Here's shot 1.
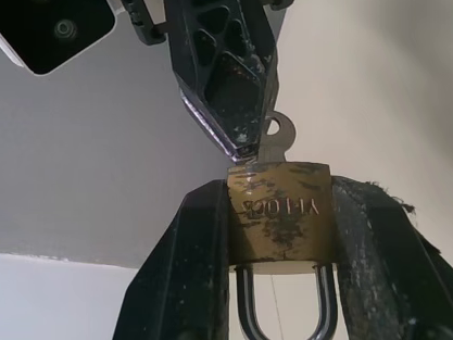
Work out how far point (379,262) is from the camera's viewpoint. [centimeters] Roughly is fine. 7
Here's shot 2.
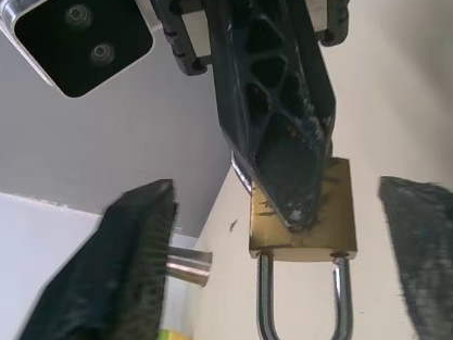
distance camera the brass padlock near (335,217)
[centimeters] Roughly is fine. 11
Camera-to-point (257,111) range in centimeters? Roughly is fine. 9
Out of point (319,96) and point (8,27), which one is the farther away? point (8,27)
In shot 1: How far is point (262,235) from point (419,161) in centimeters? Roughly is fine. 17
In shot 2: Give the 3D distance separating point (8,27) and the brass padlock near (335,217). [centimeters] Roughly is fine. 12
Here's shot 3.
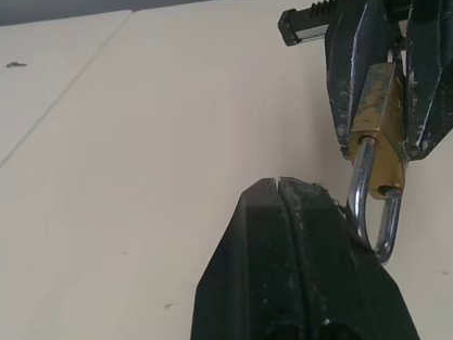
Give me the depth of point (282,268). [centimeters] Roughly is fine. 7
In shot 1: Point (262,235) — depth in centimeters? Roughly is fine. 9
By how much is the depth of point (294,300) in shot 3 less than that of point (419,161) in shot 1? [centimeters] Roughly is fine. 16
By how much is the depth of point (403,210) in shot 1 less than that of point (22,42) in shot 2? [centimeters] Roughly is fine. 7
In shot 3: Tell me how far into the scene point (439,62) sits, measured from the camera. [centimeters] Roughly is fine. 10
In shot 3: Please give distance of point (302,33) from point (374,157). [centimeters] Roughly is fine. 10
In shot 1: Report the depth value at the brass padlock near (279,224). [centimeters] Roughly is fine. 9
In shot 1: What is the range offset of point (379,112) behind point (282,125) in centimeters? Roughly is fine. 15
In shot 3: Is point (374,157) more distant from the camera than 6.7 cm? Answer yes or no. Yes
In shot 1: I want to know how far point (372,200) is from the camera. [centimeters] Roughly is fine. 8
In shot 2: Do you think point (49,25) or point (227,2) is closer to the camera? point (227,2)
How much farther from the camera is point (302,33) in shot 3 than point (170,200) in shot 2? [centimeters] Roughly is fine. 8
